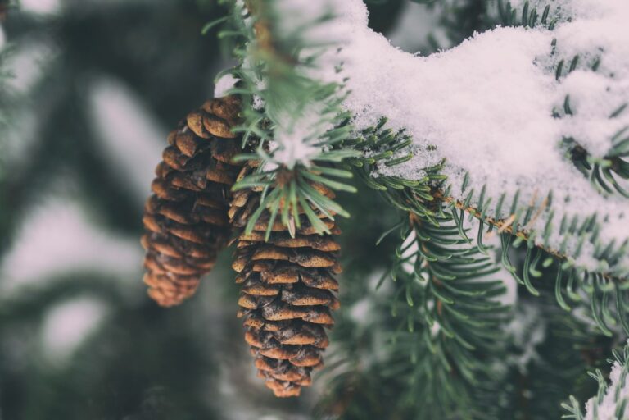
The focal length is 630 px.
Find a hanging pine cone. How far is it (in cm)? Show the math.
Location: (285, 293)
Opposite edges: (246, 166), (295, 394)
Size in pixels = sqrt((295 - 246)^2 + (394 - 166)^2) = 233 px
Real size ≈ 9.5 cm
Depth = focal length * real size / size in pixels = 630 * 9.5 / 233 = 25.7 cm
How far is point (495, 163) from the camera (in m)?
0.24
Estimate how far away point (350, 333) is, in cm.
37.8
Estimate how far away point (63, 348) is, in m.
0.37
